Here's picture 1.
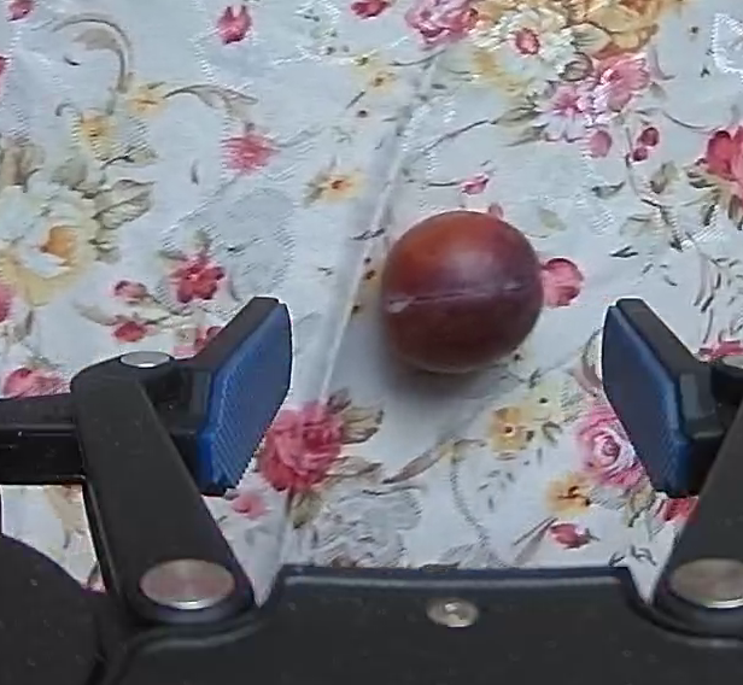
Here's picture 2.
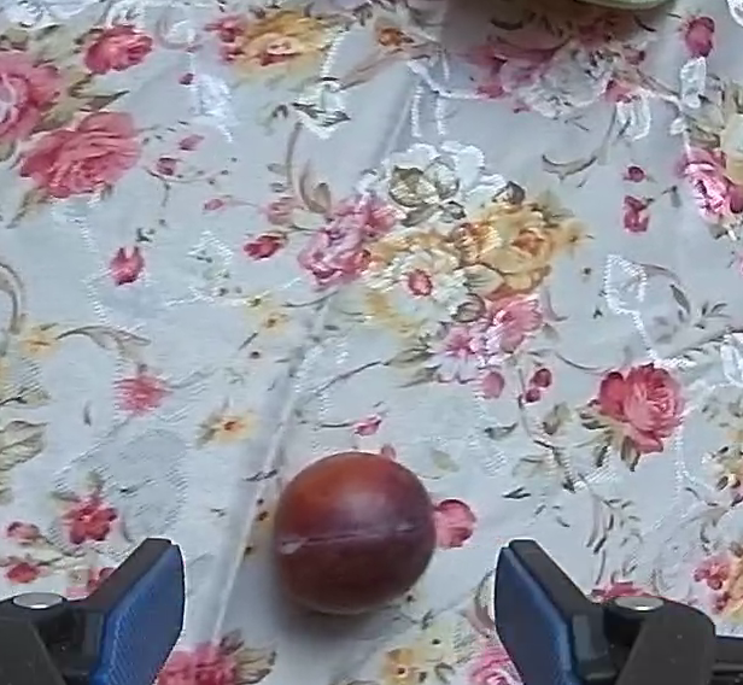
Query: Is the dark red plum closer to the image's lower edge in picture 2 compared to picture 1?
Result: Yes
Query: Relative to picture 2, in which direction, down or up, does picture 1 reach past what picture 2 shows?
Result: Down
